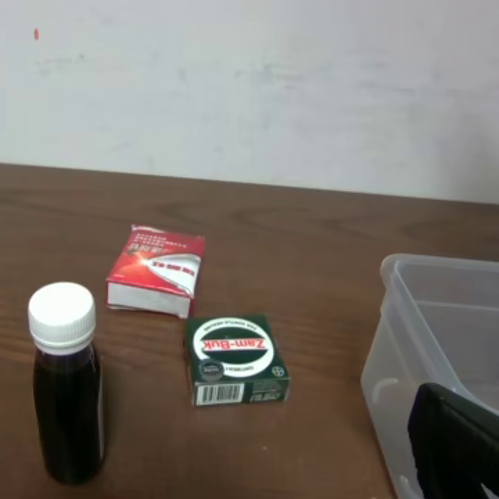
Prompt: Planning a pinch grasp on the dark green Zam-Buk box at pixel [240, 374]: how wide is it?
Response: I'd put it at 6.3 centimetres.

